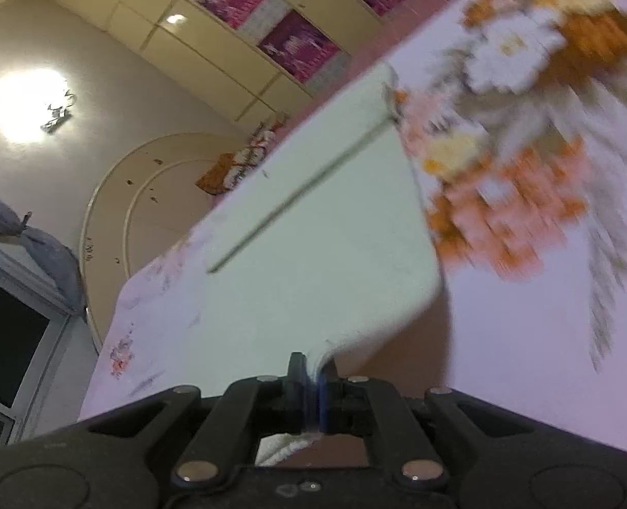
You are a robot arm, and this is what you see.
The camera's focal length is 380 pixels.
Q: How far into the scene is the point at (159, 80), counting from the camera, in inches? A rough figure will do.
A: 98
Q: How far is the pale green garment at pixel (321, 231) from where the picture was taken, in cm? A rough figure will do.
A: 41
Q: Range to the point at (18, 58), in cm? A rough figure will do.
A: 164
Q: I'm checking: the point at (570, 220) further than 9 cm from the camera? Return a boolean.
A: True
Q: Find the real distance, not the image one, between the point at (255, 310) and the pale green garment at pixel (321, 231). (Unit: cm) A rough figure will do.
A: 11
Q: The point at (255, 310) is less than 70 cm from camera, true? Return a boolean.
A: True
